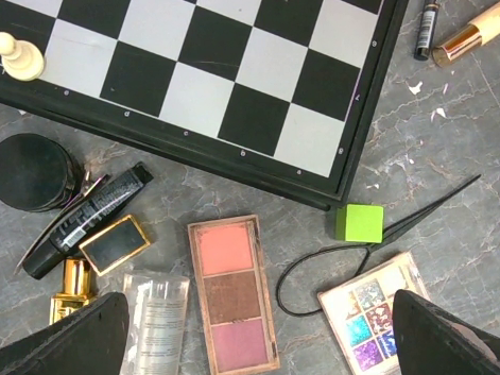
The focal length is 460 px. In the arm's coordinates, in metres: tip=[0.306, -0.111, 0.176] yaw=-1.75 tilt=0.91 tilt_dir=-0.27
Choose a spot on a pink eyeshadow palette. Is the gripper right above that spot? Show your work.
Pink eyeshadow palette: at (227, 252)
Going straight down, the gripper lands at: (234, 276)
Offset right in the picture ≈ -0.004 m
Offset up in the picture ≈ 0.017 m
Picture right, in the arm's axes = (cos(yaw), sin(yaw)) = (cos(-1.75), sin(-1.75)) = (-0.178, -0.984)
Picture up, in the arm's axes = (-sin(yaw), cos(yaw)) = (0.984, -0.178)
Move = offset right · picture right + offset up · picture up = -0.004 · (-0.178, -0.984) + 0.017 · (0.984, -0.178) = (0.017, 0.001) m
Target = tip + move = (0.306, -0.111) + (0.017, 0.001) = (0.323, -0.110) m
Length of the move = √(0.017² + 0.001²) = 0.017 m
Lined up (within 0.02 m)? 0.017 < 0.02, so yes
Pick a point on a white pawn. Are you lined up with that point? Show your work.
White pawn: at (20, 55)
Going straight down, the gripper lands at: (234, 276)
Offset right in the picture ≈ -0.115 m
Offset up in the picture ≈ 0.121 m
Picture right, in the arm's axes = (cos(yaw), sin(yaw)) = (cos(-1.75), sin(-1.75)) = (-0.178, -0.984)
Picture up, in the arm's axes = (-sin(yaw), cos(yaw)) = (0.984, -0.178)
Move = offset right · picture right + offset up · picture up = -0.115 · (-0.178, -0.984) + 0.121 · (0.984, -0.178) = (0.140, 0.092) m
Target = tip + move = (0.306, -0.111) + (0.140, 0.092) = (0.446, -0.019) m
Length of the move = √(0.140² + 0.092²) = 0.168 m
Lined up (within 0.02 m)? 0.168 ≥ 0.02, so no
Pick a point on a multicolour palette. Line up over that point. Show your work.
Multicolour palette: at (355, 303)
Going straight down, the gripper lands at: (234, 276)
Offset right in the picture ≈ 0.084 m
Offset up in the picture ≈ -0.019 m
Picture right, in the arm's axes = (cos(yaw), sin(yaw)) = (cos(-1.75), sin(-1.75)) = (-0.178, -0.984)
Picture up, in the arm's axes = (-sin(yaw), cos(yaw)) = (0.984, -0.178)
Move = offset right · picture right + offset up · picture up = 0.084 · (-0.178, -0.984) + (-0.019) · (0.984, -0.178) = (-0.034, -0.079) m
Target = tip + move = (0.306, -0.111) + (-0.034, -0.079) = (0.272, -0.190) m
Length of the move = √((-0.034)² + (-0.079)²) = 0.086 m
Lined up to begin with (within 0.02 m)? 0.086 ≥ 0.02, so no
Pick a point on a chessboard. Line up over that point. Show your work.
Chessboard: at (224, 77)
Going straight down, the gripper lands at: (234, 276)
Offset right in the picture ≈ -0.006 m
Offset up in the picture ≈ 0.120 m
Picture right, in the arm's axes = (cos(yaw), sin(yaw)) = (cos(-1.75), sin(-1.75)) = (-0.178, -0.984)
Picture up, in the arm's axes = (-sin(yaw), cos(yaw)) = (0.984, -0.178)
Move = offset right · picture right + offset up · picture up = -0.006 · (-0.178, -0.984) + 0.120 · (0.984, -0.178) = (0.119, -0.015) m
Target = tip + move = (0.306, -0.111) + (0.119, -0.015) = (0.425, -0.126) m
Length of the move = √(0.119² + (-0.015)²) = 0.120 m
Lined up to begin with (within 0.02 m)? 0.120 ≥ 0.02, so no
